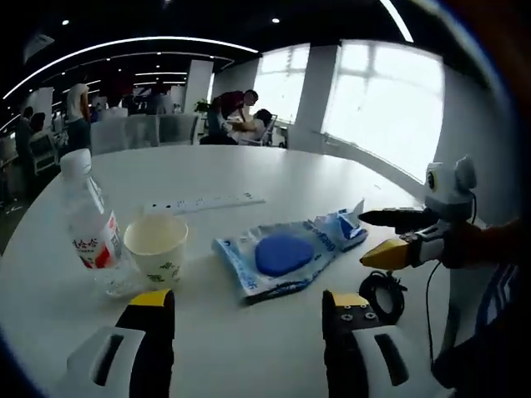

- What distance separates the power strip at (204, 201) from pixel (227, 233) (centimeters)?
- 11.4 cm
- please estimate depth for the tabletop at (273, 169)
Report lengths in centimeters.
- 61.2 cm
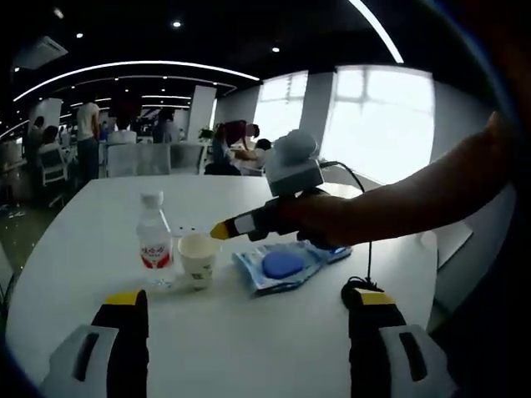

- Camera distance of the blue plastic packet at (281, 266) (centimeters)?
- 34.1 cm
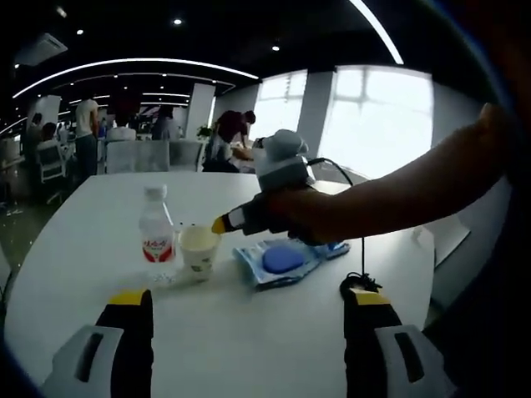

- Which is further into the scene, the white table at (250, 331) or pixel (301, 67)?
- Pixel (301, 67)
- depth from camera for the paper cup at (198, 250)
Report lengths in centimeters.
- 25.0 cm
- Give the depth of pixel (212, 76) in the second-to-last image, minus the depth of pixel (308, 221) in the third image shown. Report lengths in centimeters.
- 372.3 cm
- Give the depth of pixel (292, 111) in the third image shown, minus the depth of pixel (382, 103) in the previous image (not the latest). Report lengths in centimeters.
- 149.5 cm
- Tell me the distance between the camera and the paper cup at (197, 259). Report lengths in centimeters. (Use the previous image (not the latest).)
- 24.5 cm
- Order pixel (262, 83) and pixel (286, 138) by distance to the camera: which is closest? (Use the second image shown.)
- Pixel (286, 138)
